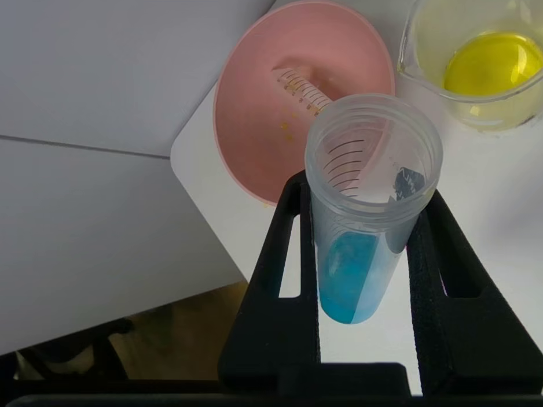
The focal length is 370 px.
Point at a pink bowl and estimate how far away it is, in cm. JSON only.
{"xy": [312, 37], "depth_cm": 29.8}
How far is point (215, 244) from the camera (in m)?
0.719
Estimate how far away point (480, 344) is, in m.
0.068
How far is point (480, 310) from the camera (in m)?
0.074
